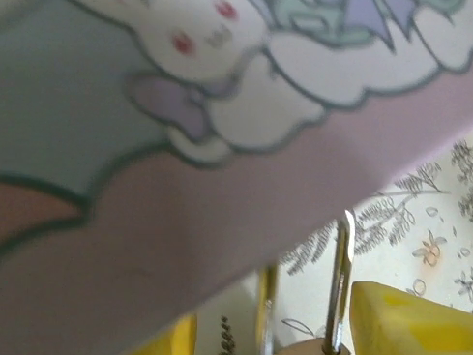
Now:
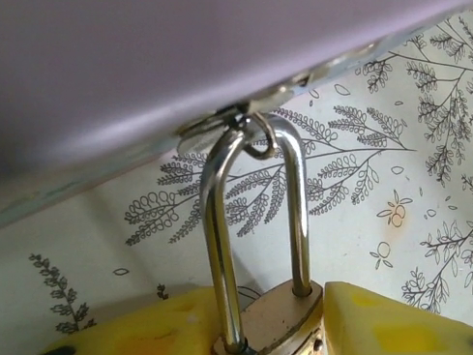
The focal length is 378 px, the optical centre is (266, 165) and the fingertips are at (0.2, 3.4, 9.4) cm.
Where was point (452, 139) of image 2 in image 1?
out of view
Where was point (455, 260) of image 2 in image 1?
out of view
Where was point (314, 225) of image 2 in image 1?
[356, 265]
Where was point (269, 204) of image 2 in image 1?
[316, 245]
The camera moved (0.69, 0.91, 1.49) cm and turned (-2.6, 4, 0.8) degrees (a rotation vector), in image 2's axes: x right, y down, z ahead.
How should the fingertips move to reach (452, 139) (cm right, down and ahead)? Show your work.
Same point in image 1: out of view, so can't triangulate
Estimated depth ~ 16.3 cm
Right of the camera = (x - centre x) * depth / focal length = (452 - 266) * 16.3 / 378 = 8.0 cm
Down from the camera = (y - centre y) * depth / focal length = (139 - 165) * 16.3 / 378 = -1.1 cm
Offset = (right, down, depth) - fingertips = (8.0, -1.1, 16.3) - (0.2, 3.4, 9.4) = (7.8, -4.5, 6.9) cm
Between the fingers? no
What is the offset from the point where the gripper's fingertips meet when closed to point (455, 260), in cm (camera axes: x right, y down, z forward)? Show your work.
Same point in image 1: out of view, so can't triangulate
Estimated depth ~ 14.9 cm
Right of the camera = (x - centre x) * depth / focal length = (455 - 266) * 14.9 / 378 = 7.5 cm
Down from the camera = (y - centre y) * depth / focal length = (260 - 165) * 14.9 / 378 = 3.7 cm
Offset = (right, down, depth) - fingertips = (7.5, 3.7, 14.9) - (0.2, 3.4, 9.4) = (7.3, 0.3, 5.5) cm
Between the fingers? no
